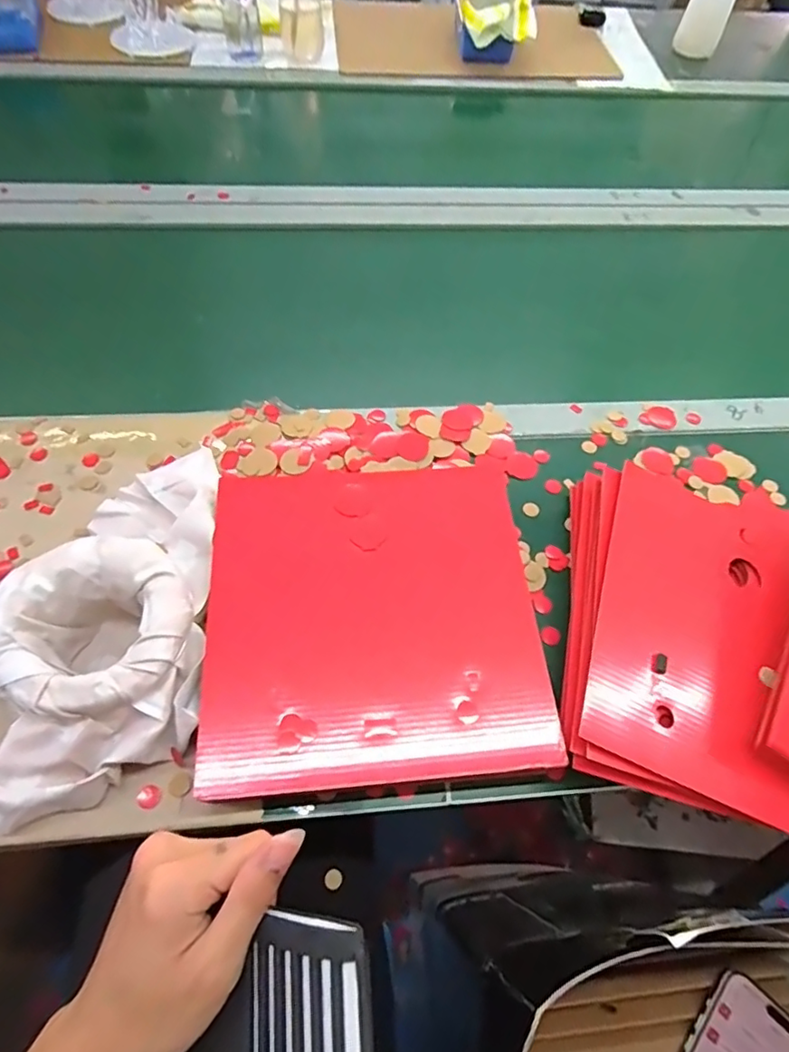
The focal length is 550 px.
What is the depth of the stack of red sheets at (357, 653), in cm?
39.1
